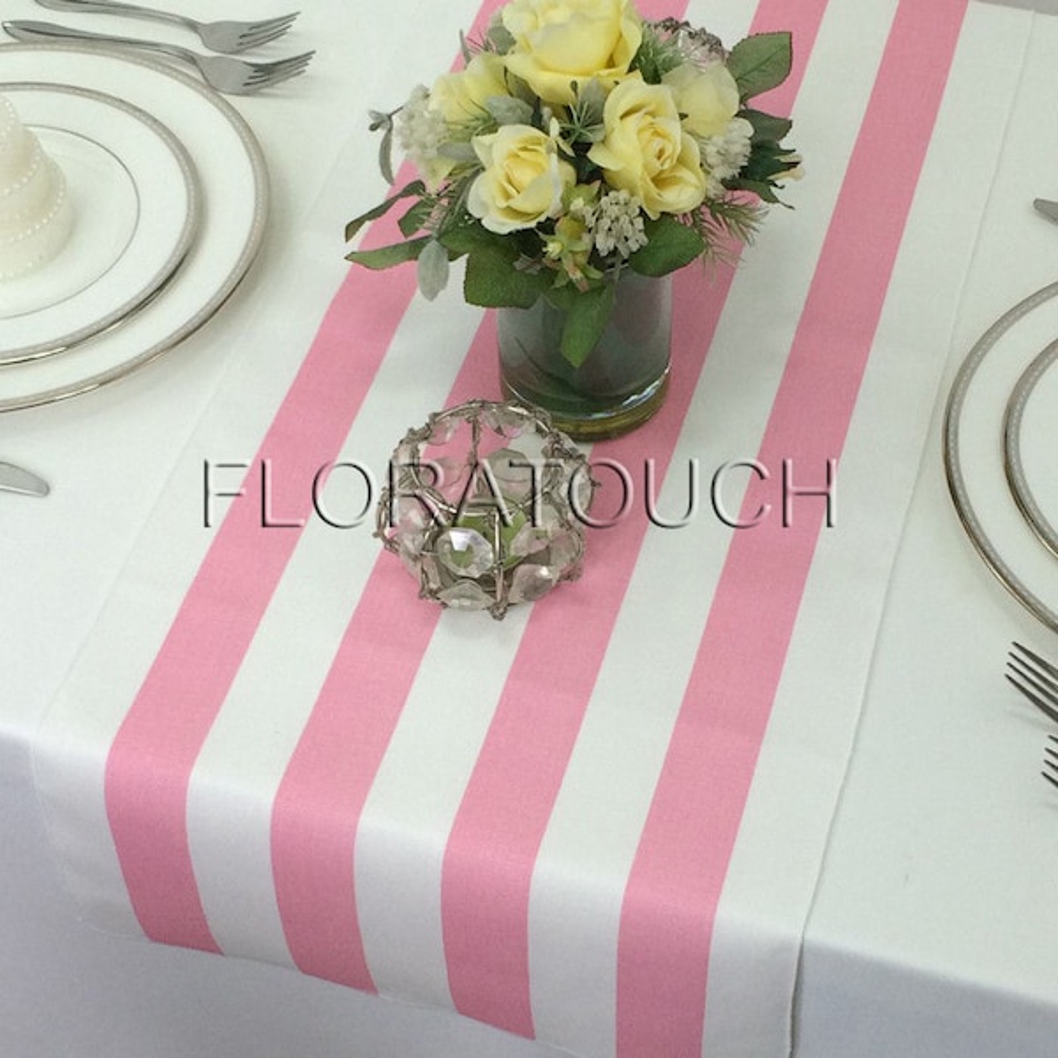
Please determine how far apart the clear glass cylinder vase at (605, 369) and the crystal beaded sphere at (487, 506) are.
A) 94 mm B) 199 mm C) 45 mm D) 21 mm
Answer:
A
So is the clear glass cylinder vase further from the camera than 2000 mm, would you say?
A) No B) Yes
Answer:
A
I need the actual distance from the green leaf at (501, 279) to the yellow rose at (649, 149), not the on-screen one.
A) 94 mm B) 346 mm C) 180 mm
Answer:
A
What distance separates the yellow rose at (649, 149) from the camera?
A) 1977 mm B) 1042 mm C) 3750 mm
Answer:
B
